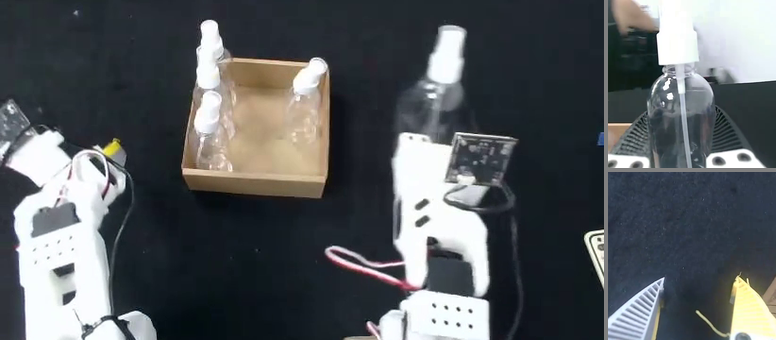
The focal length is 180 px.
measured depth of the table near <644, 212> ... 189 mm
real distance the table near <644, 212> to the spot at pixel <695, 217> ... 56 mm
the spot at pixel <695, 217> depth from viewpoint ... 203 mm
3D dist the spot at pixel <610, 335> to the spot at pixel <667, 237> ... 124 mm
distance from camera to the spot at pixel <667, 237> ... 191 mm
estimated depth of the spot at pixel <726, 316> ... 191 mm
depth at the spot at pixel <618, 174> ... 190 mm
